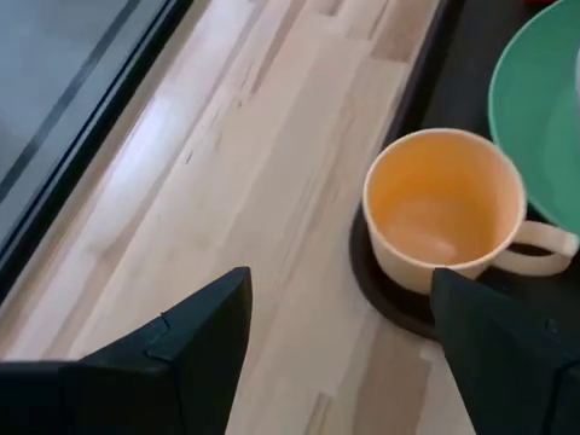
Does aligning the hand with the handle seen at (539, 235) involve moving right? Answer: Yes.
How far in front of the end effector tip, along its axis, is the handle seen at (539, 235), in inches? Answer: 3.9
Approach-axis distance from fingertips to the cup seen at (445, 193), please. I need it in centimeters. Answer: 17.3
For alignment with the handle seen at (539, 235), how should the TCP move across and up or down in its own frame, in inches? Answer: right by 4.4, then down by 1.0
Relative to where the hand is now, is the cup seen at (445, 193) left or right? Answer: right
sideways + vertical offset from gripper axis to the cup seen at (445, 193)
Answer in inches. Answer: right by 3.3, then down by 0.9
